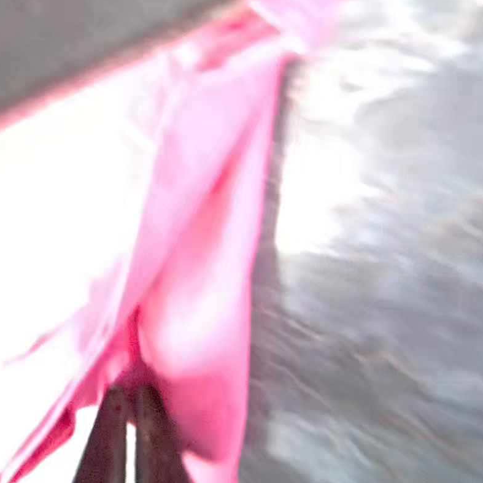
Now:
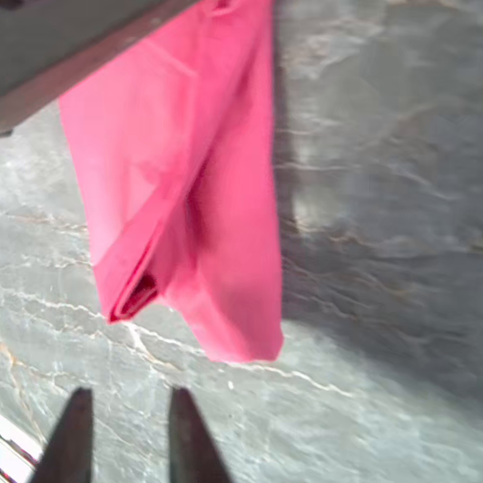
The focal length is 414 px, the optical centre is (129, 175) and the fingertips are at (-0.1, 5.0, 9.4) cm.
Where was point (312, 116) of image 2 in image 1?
[335, 179]
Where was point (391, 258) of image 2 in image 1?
[451, 402]
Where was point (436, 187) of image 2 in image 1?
out of view
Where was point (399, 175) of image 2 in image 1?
[475, 284]
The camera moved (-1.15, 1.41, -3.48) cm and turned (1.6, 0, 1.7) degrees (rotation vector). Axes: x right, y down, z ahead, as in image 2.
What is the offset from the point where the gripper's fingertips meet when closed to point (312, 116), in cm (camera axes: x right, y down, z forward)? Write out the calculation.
Same point in image 1: (335, 179)
Lens distortion: small
Corrected for the turn = (335, 179) rotated by (-1.6, 0, -1.7) degrees = (335, 184)
Parallax in y = 184 - 116 = 68 px
Pixels from centre = 184 - 175 = 9 px
Depth = (focal length × move down - pixels from centre × move ahead) / parallax = (414 × 1.41 - 9 × (-3.48)) / 68 = (583.74 - (-31.32)) / 68 = 615.06 / 68 = 9.0 cm
Right of the camera = (x - centre x) × depth / focal length = (312 - 129) × 9.0 / 414 = 4.0 cm
Down from the camera = (y - centre y) × depth / focal length = (116 - 175) × 9.0 / 414 = -1.3 cm
Offset = (right, down, depth) - fingertips = (4.0, -1.3, 9.0) - (-0.1, 5.0, 9.4) = (4.1, -6.3, -0.4) cm
Is that point where the fingertips would close? no
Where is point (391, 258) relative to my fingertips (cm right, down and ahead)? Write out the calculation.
Same point in image 1: (451, 402)
Lens distortion: small
Corrected for the turn = (451, 402) rotated by (-1.6, 0, -1.7) degrees = (463, 407)
Parallax in y = 407 - 258 = 149 px
Pixels from centre = 407 - 175 = 232 px
Depth = (focal length × move down - pixels from centre × move ahead) / parallax = (414 × 1.41 - 232 × (-3.48)) / 149 = (583.74 - (-807.36)) / 149 = 1391.1 / 149 = 9.3 cm
Right of the camera = (x - centre x) × depth / focal length = (391 - 129) × 9.3 / 414 = 5.9 cm
Down from the camera = (y - centre y) × depth / focal length = (258 - 175) × 9.3 / 414 = 1.9 cm
Offset = (right, down, depth) - fingertips = (5.9, 1.9, 9.3) - (-0.1, 5.0, 9.4) = (6.0, -3.1, -0.1) cm
Is that point where the fingertips would close? no
